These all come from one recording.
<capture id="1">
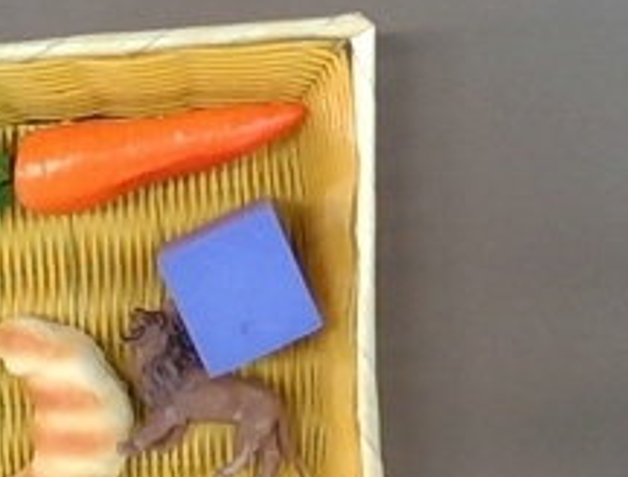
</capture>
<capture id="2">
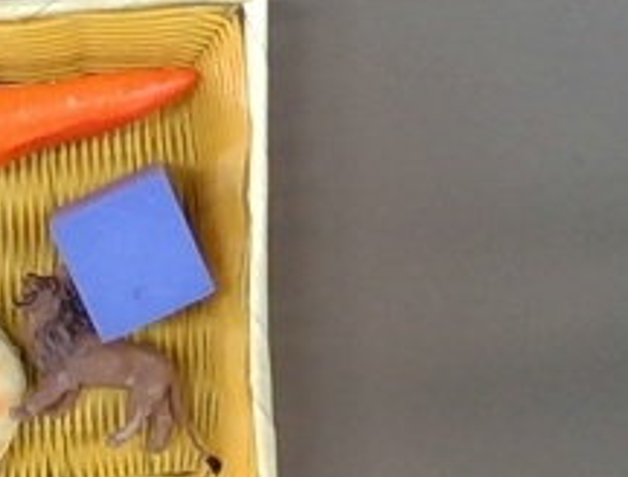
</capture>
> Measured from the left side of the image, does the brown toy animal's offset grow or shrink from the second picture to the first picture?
grow
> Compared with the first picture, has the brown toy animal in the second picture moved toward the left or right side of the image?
left
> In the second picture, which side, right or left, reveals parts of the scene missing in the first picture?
right
